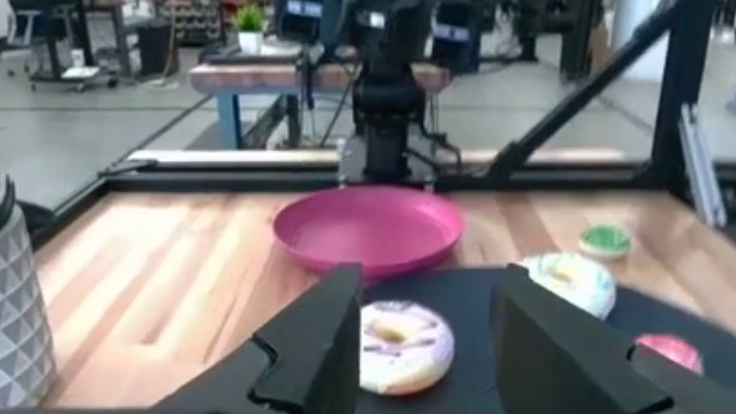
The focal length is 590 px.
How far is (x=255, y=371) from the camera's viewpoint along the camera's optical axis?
0.066 m

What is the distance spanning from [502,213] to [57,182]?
2.663 metres

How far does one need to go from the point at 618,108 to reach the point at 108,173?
12.585 ft

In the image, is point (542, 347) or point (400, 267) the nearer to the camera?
point (542, 347)

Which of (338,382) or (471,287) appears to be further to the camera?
(471,287)

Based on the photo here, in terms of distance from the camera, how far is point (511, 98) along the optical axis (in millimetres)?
4204

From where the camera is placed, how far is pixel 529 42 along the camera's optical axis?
1837 millimetres

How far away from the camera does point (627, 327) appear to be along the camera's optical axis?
47.7 cm

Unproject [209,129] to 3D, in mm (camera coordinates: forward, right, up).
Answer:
(3637, -970, 476)

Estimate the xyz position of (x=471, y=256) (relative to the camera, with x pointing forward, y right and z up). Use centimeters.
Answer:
(61.3, 10.8, -5.2)

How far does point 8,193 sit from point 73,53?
17.351ft

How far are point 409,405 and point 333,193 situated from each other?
36.3 centimetres

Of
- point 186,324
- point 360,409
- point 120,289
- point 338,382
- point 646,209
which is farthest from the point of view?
point 646,209

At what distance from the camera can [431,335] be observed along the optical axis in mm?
426

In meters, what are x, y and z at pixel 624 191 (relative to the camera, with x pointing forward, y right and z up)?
(0.783, 0.345, 0.021)

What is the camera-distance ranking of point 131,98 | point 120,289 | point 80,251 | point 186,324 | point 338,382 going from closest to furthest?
point 338,382
point 186,324
point 120,289
point 80,251
point 131,98

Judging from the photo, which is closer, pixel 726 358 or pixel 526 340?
pixel 526 340

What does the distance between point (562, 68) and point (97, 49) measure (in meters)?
3.950

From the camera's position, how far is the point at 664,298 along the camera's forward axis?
52.5 cm

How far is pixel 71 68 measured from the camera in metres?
4.987

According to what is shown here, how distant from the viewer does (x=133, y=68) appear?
199.73 inches

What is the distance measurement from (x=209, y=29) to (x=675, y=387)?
5430 mm

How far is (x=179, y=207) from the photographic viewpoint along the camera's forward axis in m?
0.755
